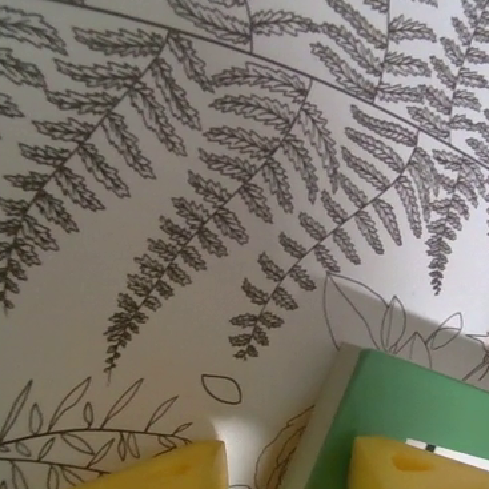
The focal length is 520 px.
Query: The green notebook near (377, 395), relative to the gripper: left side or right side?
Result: Looks like right.
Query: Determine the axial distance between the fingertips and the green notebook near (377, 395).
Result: That'd be 0.005 m.
